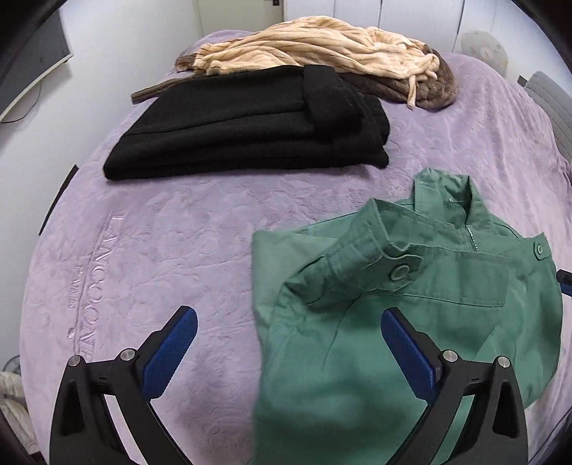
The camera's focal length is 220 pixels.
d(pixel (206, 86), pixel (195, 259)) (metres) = 0.35
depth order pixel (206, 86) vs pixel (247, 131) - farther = pixel (206, 86)
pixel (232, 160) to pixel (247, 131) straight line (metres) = 0.04
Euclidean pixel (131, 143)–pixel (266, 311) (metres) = 0.31
